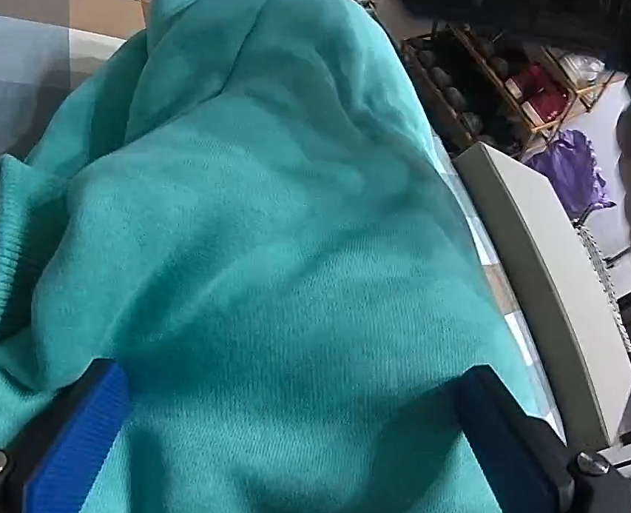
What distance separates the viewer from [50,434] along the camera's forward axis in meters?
0.07

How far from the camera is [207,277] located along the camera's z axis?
0.11 m

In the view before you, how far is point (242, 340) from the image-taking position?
108mm

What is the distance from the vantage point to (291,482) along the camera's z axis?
0.10 meters

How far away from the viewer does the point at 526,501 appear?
7.5 cm

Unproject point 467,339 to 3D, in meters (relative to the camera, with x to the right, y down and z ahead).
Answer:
(0.042, 0.023, 0.119)

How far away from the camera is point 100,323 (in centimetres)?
9.8

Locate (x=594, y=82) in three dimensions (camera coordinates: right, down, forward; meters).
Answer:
(0.852, -0.517, 1.115)

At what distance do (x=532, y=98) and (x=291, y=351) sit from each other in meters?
1.41

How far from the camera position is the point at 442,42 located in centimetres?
147.9

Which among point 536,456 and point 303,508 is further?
point 303,508

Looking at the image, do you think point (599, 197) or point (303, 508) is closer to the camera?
point (303, 508)

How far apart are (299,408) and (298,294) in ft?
0.09

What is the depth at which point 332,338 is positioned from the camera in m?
0.11

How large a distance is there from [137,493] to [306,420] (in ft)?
0.15

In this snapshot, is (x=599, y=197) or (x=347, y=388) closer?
(x=347, y=388)

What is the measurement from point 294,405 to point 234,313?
27mm

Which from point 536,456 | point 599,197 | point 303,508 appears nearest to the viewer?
point 536,456

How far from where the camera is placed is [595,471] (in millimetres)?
67

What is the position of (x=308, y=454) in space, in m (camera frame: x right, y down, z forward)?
(-0.001, 0.047, 0.102)

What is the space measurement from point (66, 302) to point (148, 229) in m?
0.03

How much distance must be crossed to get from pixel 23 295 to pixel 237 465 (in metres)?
0.07

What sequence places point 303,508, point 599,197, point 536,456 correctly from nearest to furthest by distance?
point 536,456
point 303,508
point 599,197
